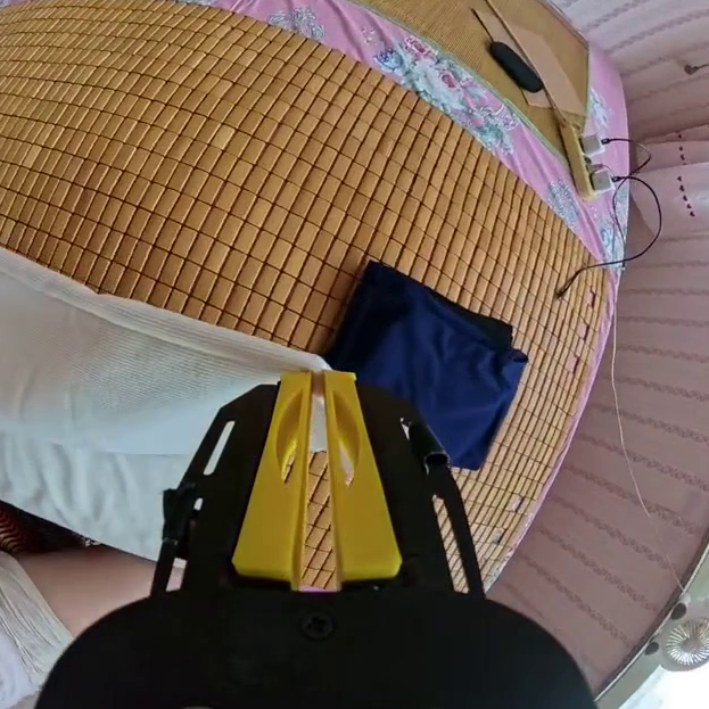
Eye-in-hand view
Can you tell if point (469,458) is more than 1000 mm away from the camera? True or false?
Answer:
false
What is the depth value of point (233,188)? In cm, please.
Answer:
The estimated depth of point (233,188) from the camera is 34.7 cm.
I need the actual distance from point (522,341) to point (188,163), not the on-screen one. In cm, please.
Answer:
Point (522,341) and point (188,163) are 56.9 cm apart.
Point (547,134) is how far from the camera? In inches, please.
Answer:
Seen from the camera, point (547,134) lies at a depth of 20.8 in.
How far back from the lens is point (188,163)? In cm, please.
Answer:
The distance between the lens and point (188,163) is 32.4 cm.
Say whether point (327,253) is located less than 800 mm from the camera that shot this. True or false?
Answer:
true
